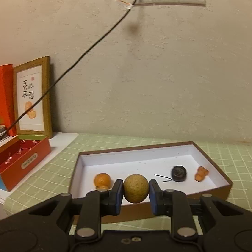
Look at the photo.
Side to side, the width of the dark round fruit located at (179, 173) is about 3.8 cm.
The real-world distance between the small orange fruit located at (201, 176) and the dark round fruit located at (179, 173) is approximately 5.6 cm.
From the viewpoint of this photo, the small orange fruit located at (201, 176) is 38.5 cm away.
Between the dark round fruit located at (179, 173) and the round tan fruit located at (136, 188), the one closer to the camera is the round tan fruit.
